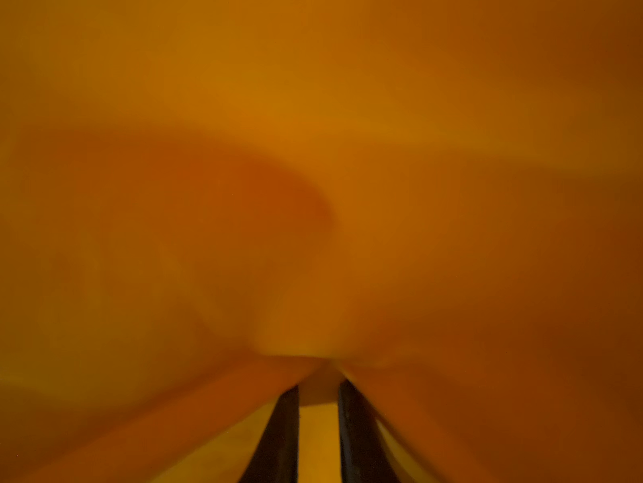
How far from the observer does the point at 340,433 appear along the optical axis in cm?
8.5

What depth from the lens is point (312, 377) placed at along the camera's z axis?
9.3cm

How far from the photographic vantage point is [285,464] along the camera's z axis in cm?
6.3

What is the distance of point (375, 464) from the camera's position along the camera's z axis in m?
0.06

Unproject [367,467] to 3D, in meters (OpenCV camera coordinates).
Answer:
(0.010, 0.047, 0.060)

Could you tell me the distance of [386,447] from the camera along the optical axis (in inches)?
3.22

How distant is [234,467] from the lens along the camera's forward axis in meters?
0.12

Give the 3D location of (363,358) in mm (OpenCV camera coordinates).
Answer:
(14, 37, 92)

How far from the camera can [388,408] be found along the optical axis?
0.271 ft

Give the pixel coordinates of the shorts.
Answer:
(309,167)

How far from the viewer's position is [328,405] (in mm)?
93
